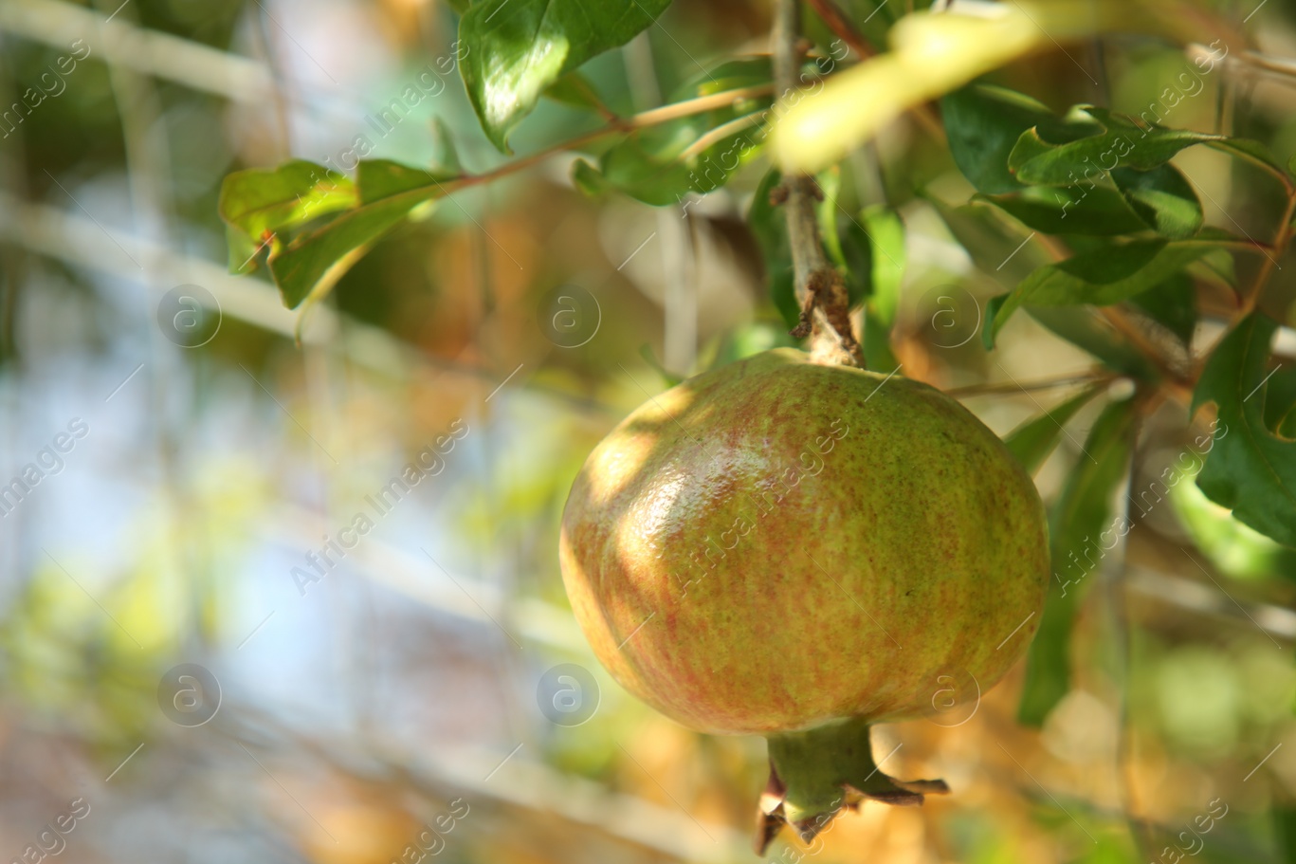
What's the actual width across the unripe pomegranate @ x=804, y=568?
[A] 36mm
[B] 67mm

B

